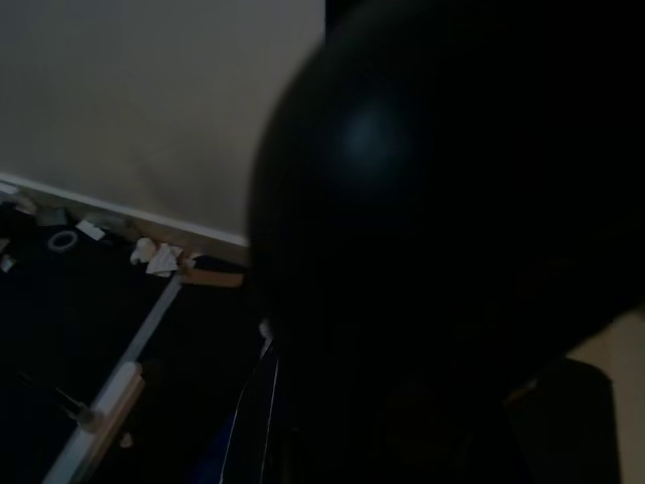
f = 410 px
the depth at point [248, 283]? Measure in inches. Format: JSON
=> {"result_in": 33.7}
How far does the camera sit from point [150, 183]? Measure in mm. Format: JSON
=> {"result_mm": 775}
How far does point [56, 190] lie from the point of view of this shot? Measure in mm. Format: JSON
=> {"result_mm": 905}
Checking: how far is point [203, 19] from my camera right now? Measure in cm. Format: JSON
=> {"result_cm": 47.6}
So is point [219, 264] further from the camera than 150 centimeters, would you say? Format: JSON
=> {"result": false}
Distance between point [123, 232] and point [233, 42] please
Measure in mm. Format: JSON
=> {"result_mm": 578}
